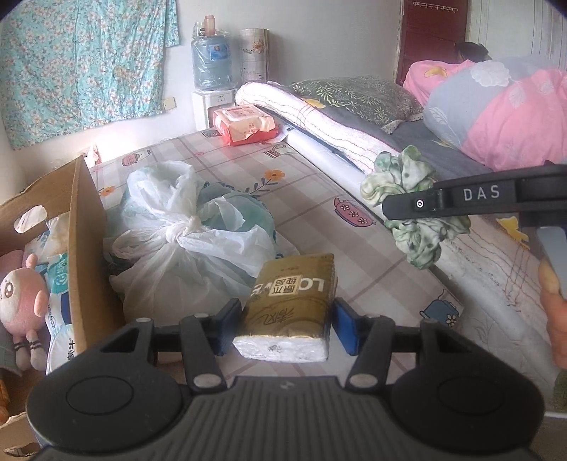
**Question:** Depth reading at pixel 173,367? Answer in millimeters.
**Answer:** 202

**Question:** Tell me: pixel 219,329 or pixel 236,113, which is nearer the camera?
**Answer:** pixel 219,329

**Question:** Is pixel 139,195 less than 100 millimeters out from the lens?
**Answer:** Nope

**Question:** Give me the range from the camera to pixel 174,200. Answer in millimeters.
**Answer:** 224

